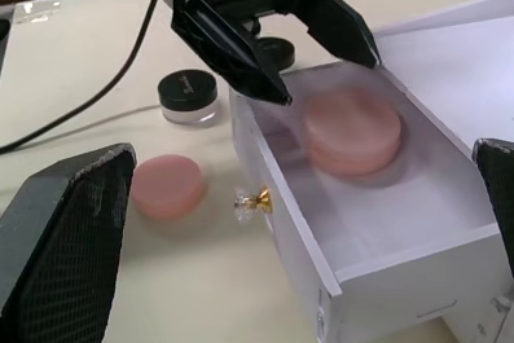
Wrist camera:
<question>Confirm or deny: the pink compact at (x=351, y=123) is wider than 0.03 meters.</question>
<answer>yes</answer>
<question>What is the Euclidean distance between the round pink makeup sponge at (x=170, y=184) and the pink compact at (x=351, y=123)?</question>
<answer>approx 14.9 centimeters</answer>
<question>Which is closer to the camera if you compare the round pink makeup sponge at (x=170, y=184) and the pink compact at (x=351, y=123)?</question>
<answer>The pink compact is the nearer one.</answer>
